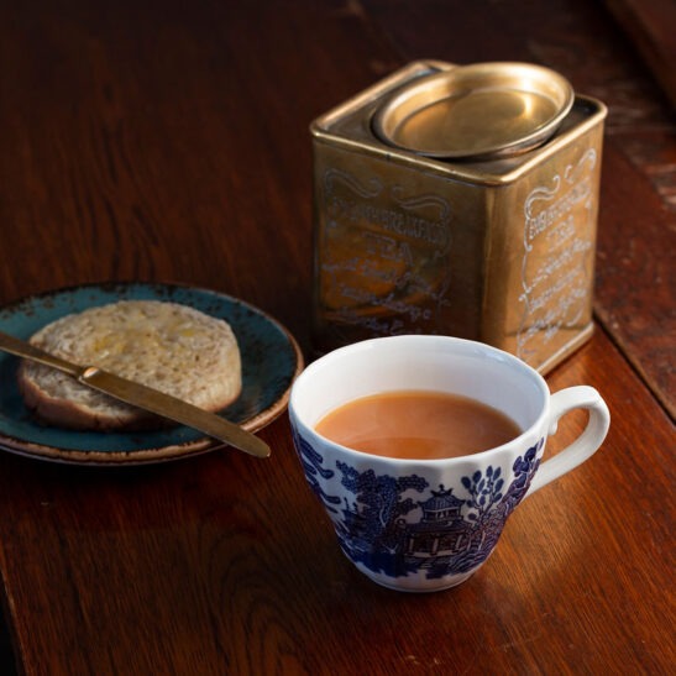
the cup rim at (424, 339) ↔ the white teacup at (445, 491) distance = 0.08 m
nearer item, the tin lid at (475, 111) vs the white teacup at (445, 491) = the white teacup
range to the cup rim at (424, 339) = 0.65 m
depth to the bread crust at (131, 355) = 0.72 m
the brass tea caddy at (460, 209) depth from viewpoint = 0.69 m
lens-to-point (386, 502) distance = 0.60 m
